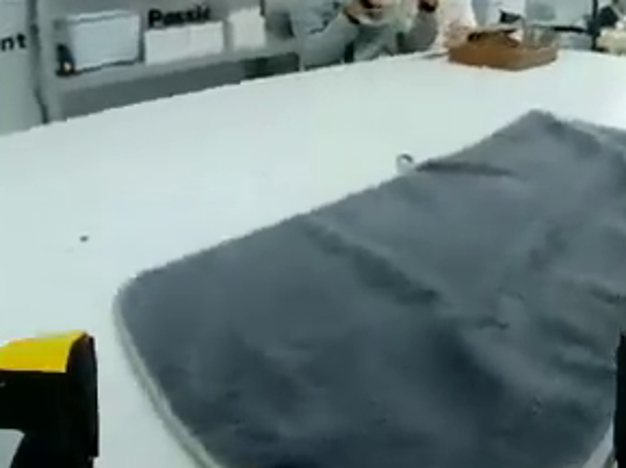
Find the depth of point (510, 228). Approximately 0.37 metres.
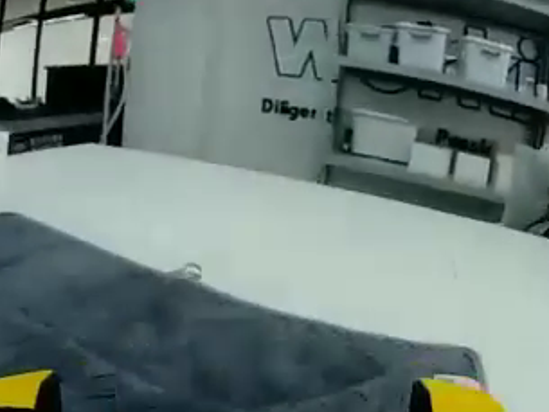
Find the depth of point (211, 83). Approximately 2.82 metres.
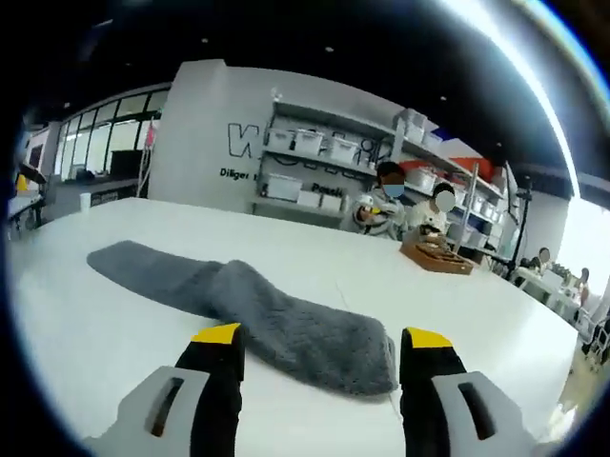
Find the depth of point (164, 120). Approximately 1.85 metres.
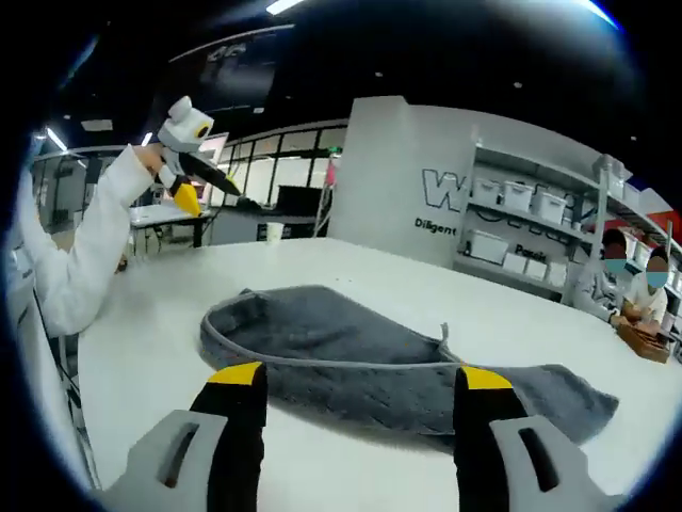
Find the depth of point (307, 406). Approximately 0.18 metres.
